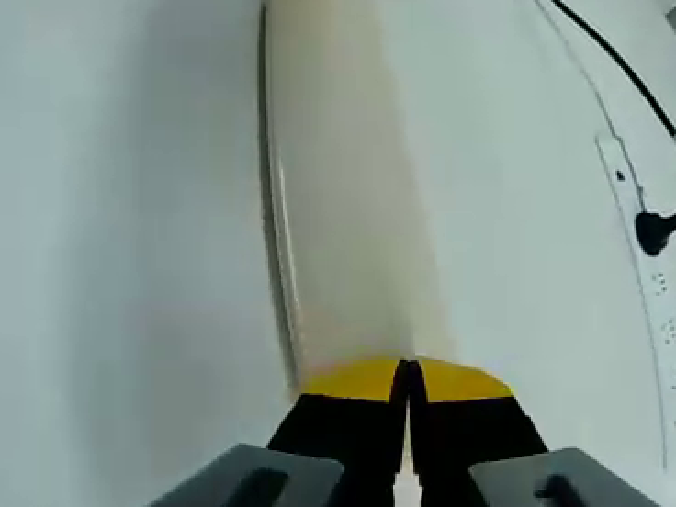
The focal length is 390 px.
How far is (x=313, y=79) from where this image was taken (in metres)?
0.152

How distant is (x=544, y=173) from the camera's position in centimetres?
21.8

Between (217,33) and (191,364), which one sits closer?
(191,364)

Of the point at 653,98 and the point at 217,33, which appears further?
the point at 653,98

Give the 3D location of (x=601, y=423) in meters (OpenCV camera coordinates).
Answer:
(0.153, 0.116, 0.184)

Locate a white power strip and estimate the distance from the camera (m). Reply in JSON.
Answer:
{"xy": [664, 331], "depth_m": 0.223}

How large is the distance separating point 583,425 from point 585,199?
0.501 ft

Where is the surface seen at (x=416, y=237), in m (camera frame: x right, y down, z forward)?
(0.031, -0.006, 0.151)

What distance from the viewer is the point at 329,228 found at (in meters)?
0.148

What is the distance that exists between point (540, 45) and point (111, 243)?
339mm

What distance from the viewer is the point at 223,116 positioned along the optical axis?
0.535 ft

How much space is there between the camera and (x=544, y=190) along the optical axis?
214 millimetres

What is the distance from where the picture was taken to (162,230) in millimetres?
145

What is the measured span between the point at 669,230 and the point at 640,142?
12.0 cm

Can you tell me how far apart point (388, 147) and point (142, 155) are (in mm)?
106

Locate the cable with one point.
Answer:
(581,19)

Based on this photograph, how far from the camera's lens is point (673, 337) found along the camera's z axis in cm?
22.6

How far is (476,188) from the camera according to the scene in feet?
0.647
